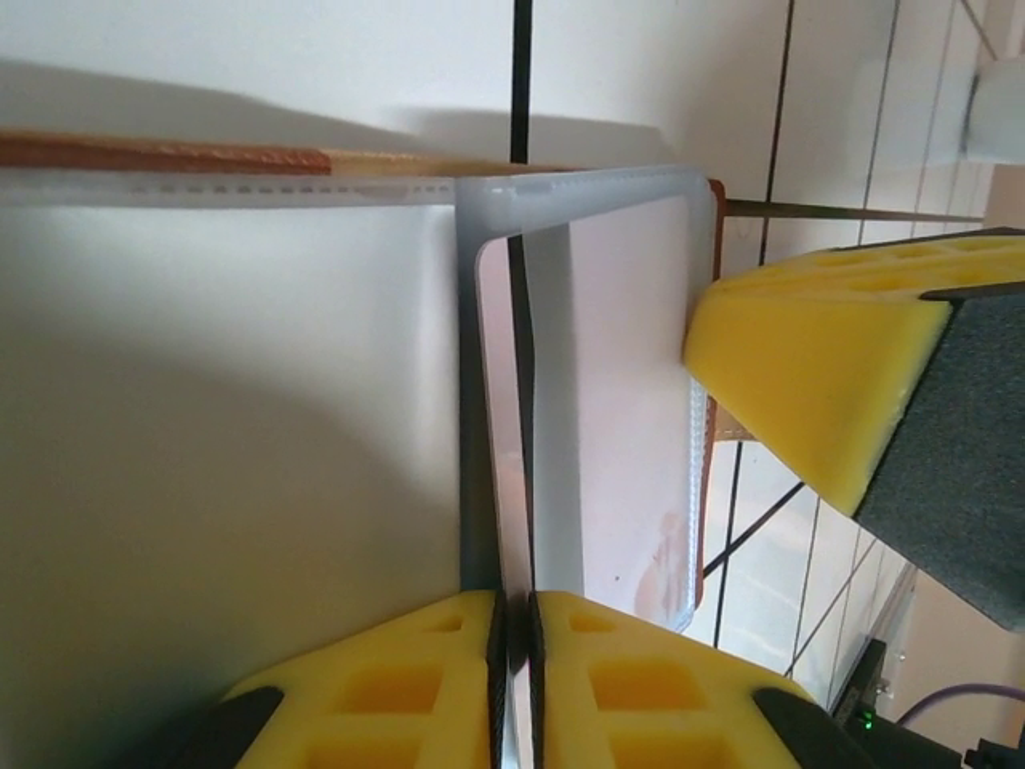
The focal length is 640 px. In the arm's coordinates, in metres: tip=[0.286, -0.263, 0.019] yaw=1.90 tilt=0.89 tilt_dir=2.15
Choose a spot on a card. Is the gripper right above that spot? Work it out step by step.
Card: at (506, 449)
Going straight down, the gripper lands at: (518, 618)
Gap right in the picture ≈ 0.000 m
Gap up in the picture ≈ 0.027 m
Picture right, in the arm's axes = (cos(yaw), sin(yaw)) = (cos(1.90), sin(1.90)) = (-0.323, 0.946)
Picture up, in the arm's axes = (-sin(yaw), cos(yaw)) = (-0.946, -0.323)
Move = gap right × picture right + gap up × picture up = 0.000 × (-0.323, 0.946) + 0.027 × (-0.946, -0.323) = (-0.026, -0.009) m
Goal = tip + move = (0.286, -0.263) + (-0.026, -0.009) = (0.260, -0.272) m
Distance to move = √((-0.026)² + (-0.009)²) = 0.028 m
Lined up (within 0.02 m)? 0.028 ≥ 0.02, so no
